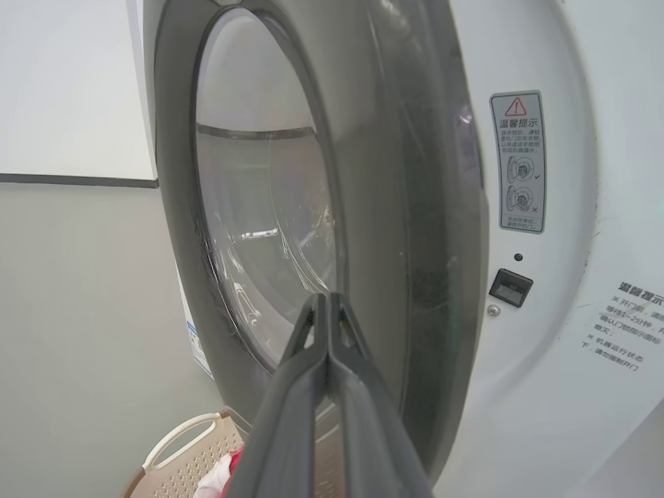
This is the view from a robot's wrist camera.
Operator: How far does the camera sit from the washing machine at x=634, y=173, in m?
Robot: 0.160 meters
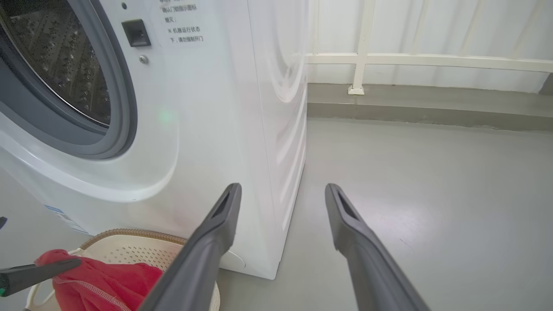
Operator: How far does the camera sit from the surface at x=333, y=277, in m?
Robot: 0.446 meters
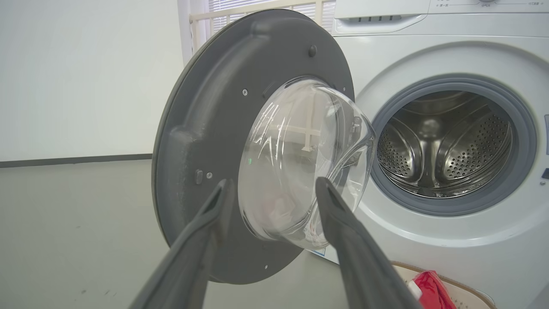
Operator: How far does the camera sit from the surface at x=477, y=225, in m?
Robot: 0.478 meters
